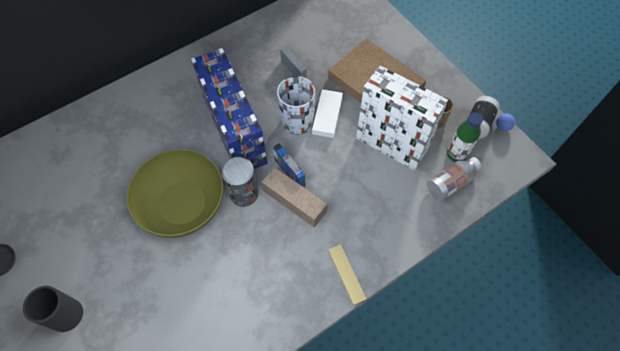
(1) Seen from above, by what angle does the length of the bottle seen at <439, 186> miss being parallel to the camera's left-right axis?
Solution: 34 degrees
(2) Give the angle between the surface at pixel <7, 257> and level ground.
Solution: 1 degree
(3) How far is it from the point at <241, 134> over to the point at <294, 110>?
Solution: 142 millimetres
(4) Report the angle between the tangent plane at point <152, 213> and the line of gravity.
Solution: 54 degrees
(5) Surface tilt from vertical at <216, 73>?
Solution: 90 degrees
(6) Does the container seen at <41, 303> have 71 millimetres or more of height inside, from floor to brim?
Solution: yes
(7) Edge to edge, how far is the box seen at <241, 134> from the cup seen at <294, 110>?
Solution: 68 millimetres
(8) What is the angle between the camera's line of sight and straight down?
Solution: 27 degrees
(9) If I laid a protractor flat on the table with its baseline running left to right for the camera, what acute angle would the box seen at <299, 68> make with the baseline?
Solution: 54 degrees
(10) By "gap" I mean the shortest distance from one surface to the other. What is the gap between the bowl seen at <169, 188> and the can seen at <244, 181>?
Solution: 5 millimetres
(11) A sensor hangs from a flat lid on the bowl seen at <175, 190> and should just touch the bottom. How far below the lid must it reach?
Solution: 63 millimetres
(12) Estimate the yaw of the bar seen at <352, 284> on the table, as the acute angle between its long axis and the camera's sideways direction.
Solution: 67 degrees
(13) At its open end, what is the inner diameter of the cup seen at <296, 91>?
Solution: 80 millimetres
